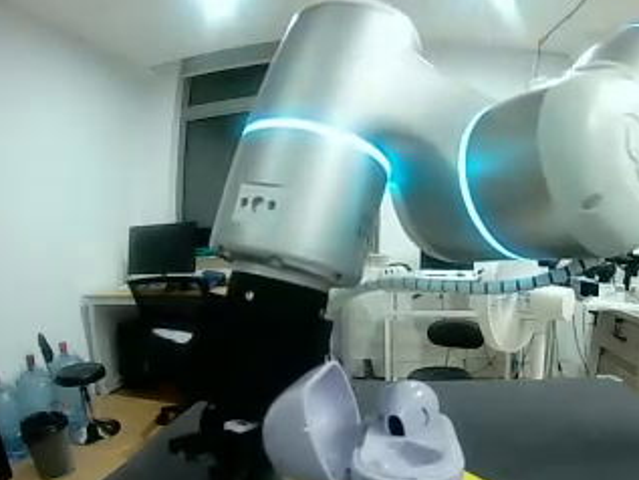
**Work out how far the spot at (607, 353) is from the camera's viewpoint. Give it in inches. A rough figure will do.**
Around 56 in.

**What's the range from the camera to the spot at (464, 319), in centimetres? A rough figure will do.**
200 cm.

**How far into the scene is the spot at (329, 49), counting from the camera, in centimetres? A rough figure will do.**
It's roughly 24 cm from the lens.

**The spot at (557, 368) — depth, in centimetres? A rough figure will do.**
About 217 cm from the camera.

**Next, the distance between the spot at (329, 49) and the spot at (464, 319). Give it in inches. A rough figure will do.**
Looks like 78 in.

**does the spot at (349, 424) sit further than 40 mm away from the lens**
Yes

